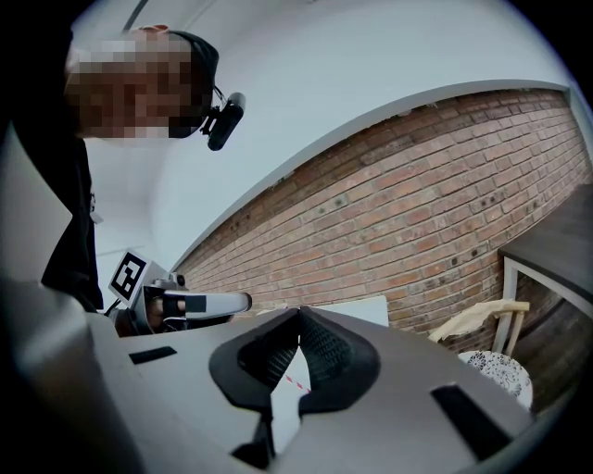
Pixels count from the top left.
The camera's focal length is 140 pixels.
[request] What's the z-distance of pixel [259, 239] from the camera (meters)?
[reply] 0.861 meters
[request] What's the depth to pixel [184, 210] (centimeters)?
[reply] 100.4 centimeters
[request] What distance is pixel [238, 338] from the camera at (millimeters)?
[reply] 58 millimeters
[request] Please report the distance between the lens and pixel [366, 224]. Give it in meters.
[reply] 0.570 meters
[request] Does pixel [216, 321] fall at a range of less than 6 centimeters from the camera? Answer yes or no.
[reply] no
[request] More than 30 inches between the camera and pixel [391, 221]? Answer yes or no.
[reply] no
